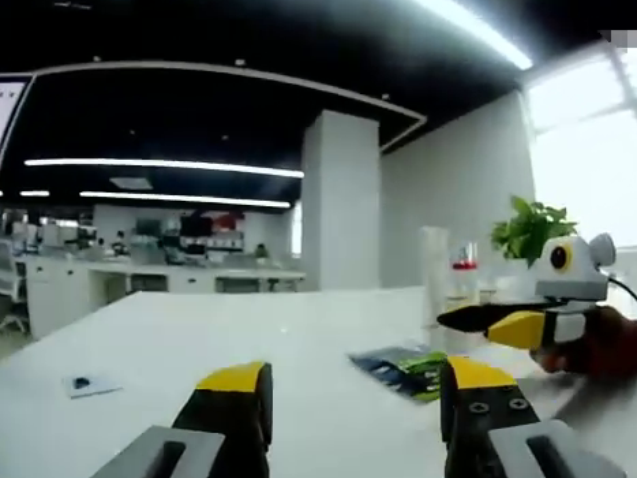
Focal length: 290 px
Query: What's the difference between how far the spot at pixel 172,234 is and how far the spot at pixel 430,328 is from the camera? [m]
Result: 4.62
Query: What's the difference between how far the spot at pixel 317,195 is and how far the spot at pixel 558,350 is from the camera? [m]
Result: 2.89
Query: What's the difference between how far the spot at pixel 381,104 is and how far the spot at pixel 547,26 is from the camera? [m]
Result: 1.54
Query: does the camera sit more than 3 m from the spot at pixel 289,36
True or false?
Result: False.
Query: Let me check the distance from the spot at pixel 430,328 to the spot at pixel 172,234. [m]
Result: 5.49
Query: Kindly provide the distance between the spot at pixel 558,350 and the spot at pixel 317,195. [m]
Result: 2.96
